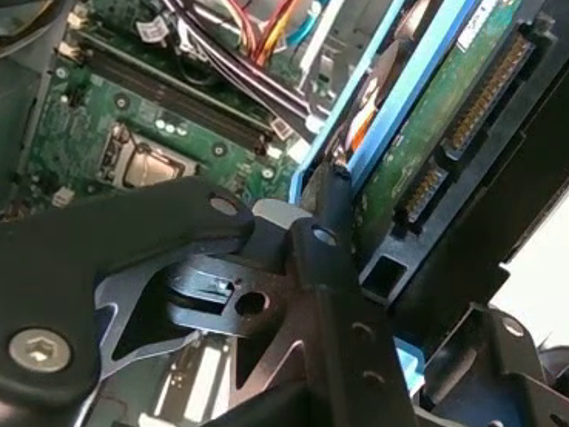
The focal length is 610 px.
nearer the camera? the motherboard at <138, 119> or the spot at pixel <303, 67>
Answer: the spot at pixel <303, 67>
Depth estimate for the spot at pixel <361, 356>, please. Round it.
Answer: 8 cm
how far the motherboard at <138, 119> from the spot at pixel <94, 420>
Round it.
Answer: 21 cm
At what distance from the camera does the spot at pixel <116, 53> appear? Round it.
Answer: 40 cm
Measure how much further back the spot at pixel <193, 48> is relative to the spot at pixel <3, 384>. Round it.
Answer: 34 cm
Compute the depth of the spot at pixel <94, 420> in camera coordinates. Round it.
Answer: 40 cm
